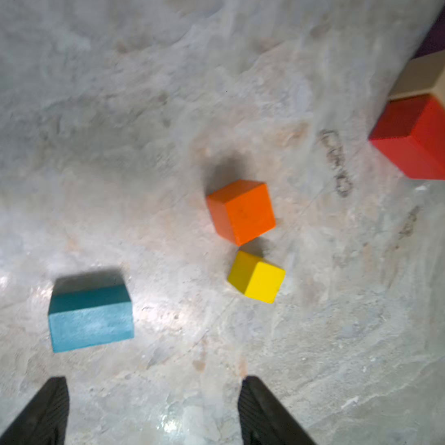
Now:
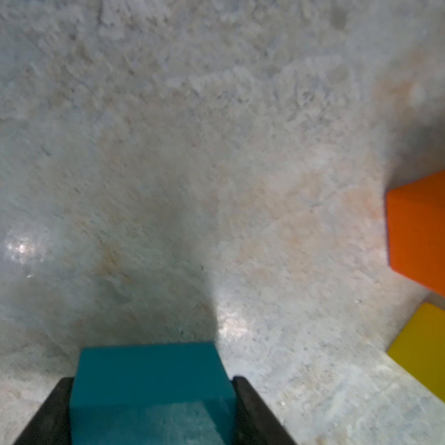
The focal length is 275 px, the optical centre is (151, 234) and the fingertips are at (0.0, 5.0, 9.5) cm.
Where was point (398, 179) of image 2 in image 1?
[210, 190]
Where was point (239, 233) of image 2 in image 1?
[137, 223]
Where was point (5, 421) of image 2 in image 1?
[15, 348]
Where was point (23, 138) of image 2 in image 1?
[23, 185]
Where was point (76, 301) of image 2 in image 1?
[55, 267]
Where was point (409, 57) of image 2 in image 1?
[201, 136]
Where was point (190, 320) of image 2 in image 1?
[119, 272]
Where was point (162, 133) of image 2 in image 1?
[93, 177]
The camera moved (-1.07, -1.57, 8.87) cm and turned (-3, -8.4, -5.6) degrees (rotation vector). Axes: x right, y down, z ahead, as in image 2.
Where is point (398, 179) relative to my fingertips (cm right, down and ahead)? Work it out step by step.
Match in image 1: (210, 190)
Lens distortion: small
With the camera's turn undone = (210, 190) rotated by (3, 8.4, 5.6) degrees = (260, 181)
Shift in x = 260 - 398 = -138 px
Pixels from centre = 260 - 151 = 109 px
Depth = (focal length · move right - pixels from centre · move ahead) / shift = (275 · (-1.07) - 109 · 8.87) / (-138) = (-294.25 - 966.83) / (-138) = -1261.08 / (-138) = 9.1 cm
Right of the camera = (x - centre x) · depth / focal length = (398 - 151) · 9.1 / 275 = 8.2 cm
Down from the camera = (y - centre y) · depth / focal length = (179 - 234) · 9.1 / 275 = -1.8 cm
From the fingertips = (right, down, depth) - fingertips = (8.2, -1.8, 9.1) - (0.0, 5.0, 9.5) = (8.2, -6.8, -0.4) cm
Would the fingertips close on that exact spot? no
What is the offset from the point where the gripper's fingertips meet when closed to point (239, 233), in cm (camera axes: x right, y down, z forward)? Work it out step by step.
Match in image 1: (137, 223)
Lens distortion: small
With the camera's turn undone = (137, 223) rotated by (3, 8.4, 5.6) degrees = (179, 209)
Shift in x = 179 - 239 = -60 px
Pixels from centre = 179 - 151 = 28 px
Depth = (focal length · move right - pixels from centre · move ahead) / shift = (275 · (-1.07) - 28 · 8.87) / (-60) = (-294.25 - 248.36) / (-60) = -542.61 / (-60) = 9.0 cm
Right of the camera = (x - centre x) · depth / focal length = (239 - 151) · 9.0 / 275 = 2.9 cm
Down from the camera = (y - centre y) · depth / focal length = (233 - 234) · 9.0 / 275 = 0.0 cm
From the fingertips = (right, down, depth) - fingertips = (2.9, 0.0, 9.0) - (0.0, 5.0, 9.5) = (2.9, -5.0, -0.5) cm
Would the fingertips close on that exact spot? no
